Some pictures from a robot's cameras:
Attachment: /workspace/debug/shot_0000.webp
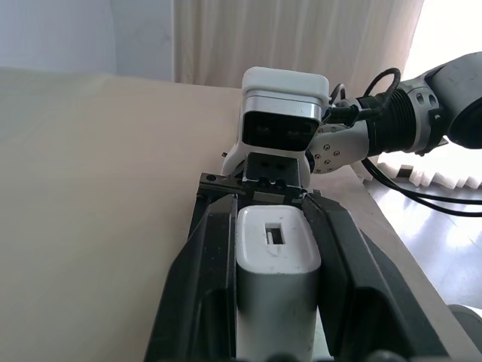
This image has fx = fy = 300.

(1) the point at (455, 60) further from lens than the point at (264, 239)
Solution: Yep
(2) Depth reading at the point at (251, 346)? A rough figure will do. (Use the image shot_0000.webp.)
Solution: 78 mm
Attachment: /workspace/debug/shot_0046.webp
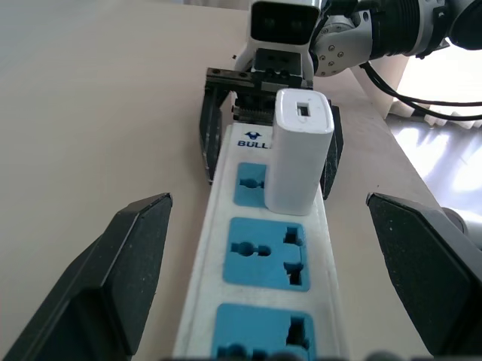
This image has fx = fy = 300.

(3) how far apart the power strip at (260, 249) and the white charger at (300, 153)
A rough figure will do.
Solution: 44 mm
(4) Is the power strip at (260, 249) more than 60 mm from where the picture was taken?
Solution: Yep
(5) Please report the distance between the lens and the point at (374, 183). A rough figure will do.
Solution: 226 mm
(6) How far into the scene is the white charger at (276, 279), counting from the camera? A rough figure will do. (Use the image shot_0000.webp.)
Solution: 70 mm
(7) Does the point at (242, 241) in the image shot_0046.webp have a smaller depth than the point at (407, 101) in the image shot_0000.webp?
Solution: Yep
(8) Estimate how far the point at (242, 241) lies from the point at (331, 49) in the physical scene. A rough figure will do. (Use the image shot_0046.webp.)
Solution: 229 mm
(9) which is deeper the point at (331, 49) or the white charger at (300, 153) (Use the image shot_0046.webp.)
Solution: The point at (331, 49)
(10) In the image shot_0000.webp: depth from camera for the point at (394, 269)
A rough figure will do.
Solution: 65 mm
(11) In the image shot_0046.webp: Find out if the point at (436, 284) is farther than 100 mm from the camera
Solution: Nope
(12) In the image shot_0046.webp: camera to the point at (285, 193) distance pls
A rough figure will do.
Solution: 138 mm
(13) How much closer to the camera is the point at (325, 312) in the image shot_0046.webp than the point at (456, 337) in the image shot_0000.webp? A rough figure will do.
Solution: 71 mm
